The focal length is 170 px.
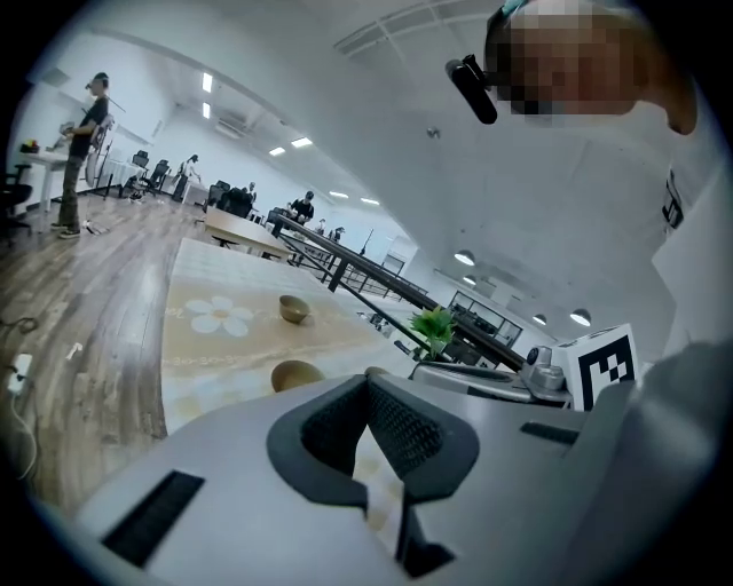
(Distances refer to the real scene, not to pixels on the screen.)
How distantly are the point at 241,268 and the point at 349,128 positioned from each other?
254.1cm

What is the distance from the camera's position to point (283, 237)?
6.801ft

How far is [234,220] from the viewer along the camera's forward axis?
1.62m

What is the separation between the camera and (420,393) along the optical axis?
8.0 cm

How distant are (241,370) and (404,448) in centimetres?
35.2

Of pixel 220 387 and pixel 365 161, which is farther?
pixel 365 161

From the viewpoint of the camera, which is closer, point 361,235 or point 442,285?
point 361,235

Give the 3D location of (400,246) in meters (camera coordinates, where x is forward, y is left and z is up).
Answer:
(5.549, -1.177, 1.408)

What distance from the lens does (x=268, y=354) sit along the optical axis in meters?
0.36

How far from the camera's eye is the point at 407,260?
557.7 cm

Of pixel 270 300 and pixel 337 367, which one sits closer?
pixel 337 367

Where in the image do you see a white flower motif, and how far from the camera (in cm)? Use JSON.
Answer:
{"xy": [220, 317], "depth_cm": 36.8}

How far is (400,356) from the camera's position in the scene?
0.72 m

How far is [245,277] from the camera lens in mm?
628

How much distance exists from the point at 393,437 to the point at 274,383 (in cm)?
27.2

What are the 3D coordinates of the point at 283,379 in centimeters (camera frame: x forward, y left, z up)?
(30.0, 15.9, -17.7)

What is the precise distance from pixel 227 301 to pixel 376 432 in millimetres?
546

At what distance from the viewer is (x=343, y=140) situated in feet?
6.75
